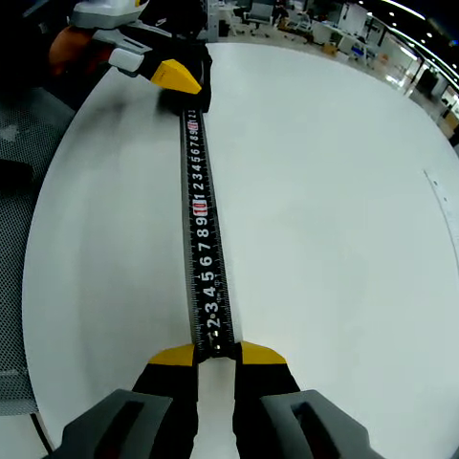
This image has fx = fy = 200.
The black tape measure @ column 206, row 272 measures 22mm across.
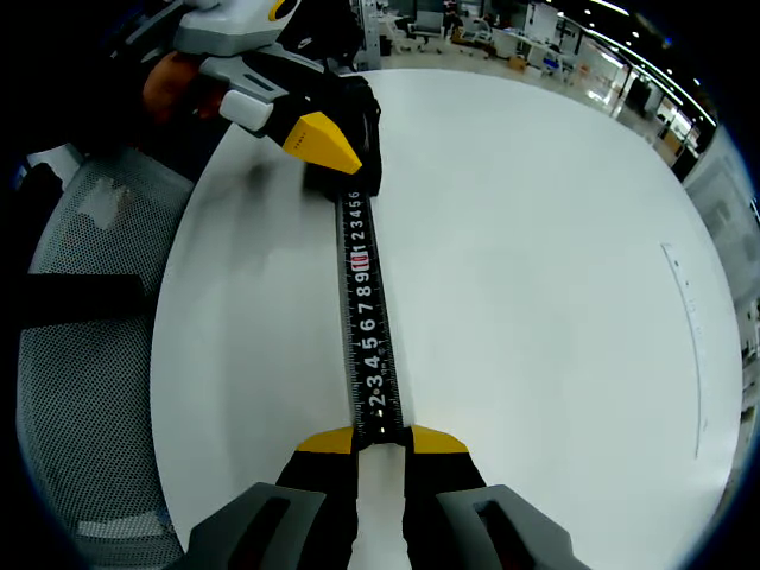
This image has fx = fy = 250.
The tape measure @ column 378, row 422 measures 22mm across.
